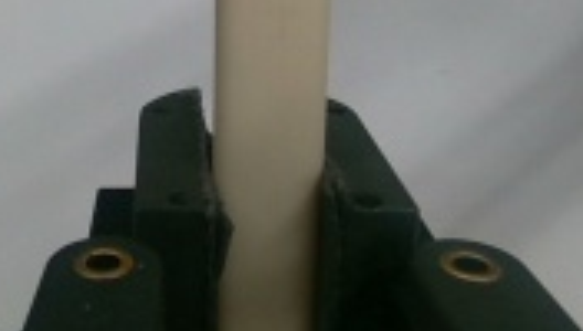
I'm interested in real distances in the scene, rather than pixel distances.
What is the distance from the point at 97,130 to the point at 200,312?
182 millimetres

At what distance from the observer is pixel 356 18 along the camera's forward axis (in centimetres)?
28.2

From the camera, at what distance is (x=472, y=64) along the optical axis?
0.264m

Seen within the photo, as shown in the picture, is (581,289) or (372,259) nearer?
(372,259)

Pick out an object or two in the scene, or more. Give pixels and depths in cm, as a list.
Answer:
- case [276, 41]: 7.9 cm

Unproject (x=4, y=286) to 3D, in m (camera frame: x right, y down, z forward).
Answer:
(-0.088, 0.038, 0.214)

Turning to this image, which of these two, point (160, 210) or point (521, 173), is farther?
point (521, 173)

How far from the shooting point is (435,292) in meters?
0.071

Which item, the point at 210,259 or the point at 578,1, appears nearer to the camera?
the point at 210,259

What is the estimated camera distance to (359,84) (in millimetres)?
260

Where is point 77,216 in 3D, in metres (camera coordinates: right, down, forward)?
(-0.070, 0.017, 0.229)

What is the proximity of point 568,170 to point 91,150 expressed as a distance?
15.4 centimetres

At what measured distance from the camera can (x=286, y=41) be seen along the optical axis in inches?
3.12

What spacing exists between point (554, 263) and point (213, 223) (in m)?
0.160

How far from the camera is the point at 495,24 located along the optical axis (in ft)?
0.906

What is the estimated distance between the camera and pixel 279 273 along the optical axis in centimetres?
8.4

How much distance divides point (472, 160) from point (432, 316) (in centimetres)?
17.6

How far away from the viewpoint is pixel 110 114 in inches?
10.04
